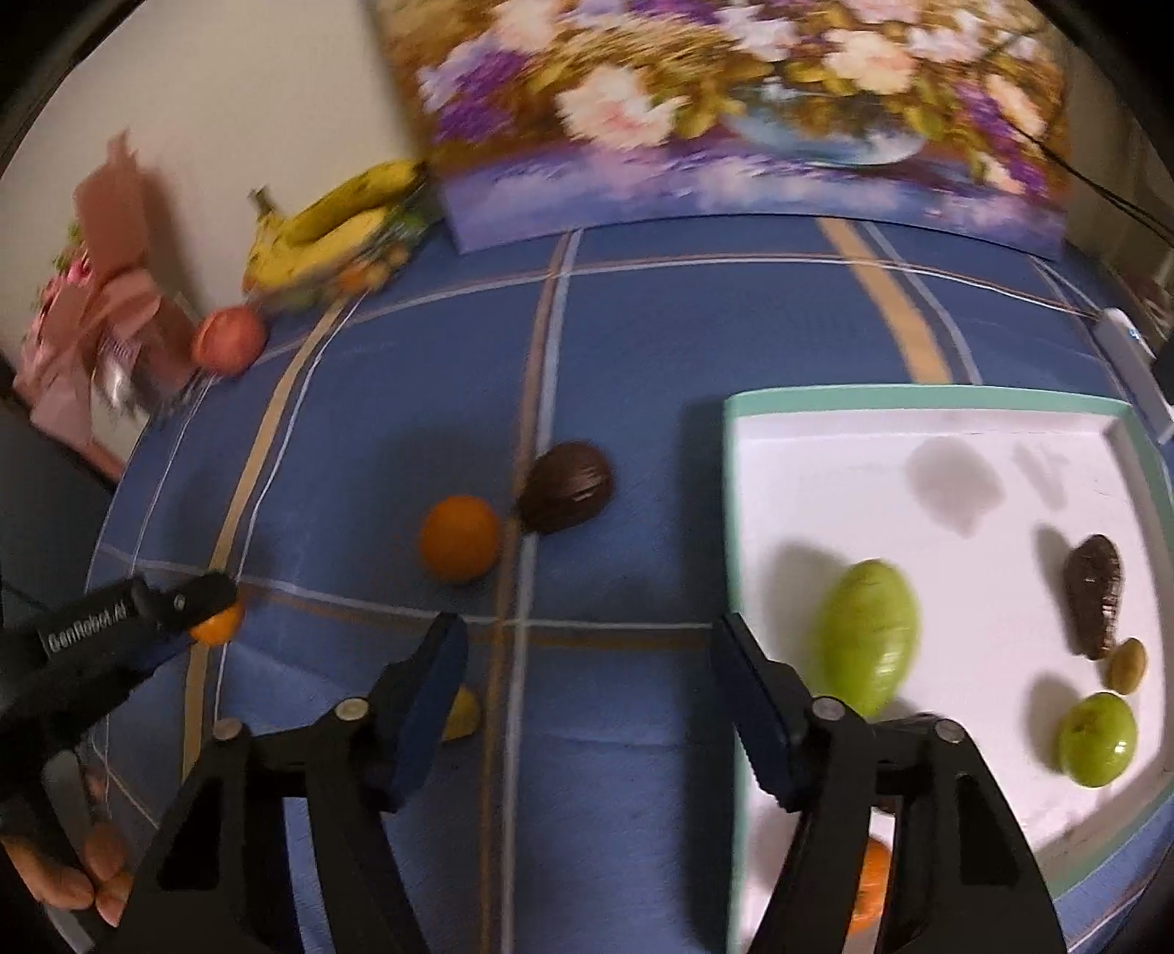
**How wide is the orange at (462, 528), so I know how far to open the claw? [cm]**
3.3 centimetres

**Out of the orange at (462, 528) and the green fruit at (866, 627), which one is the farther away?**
the orange

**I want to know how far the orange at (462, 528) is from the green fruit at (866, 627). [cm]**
14.4 centimetres

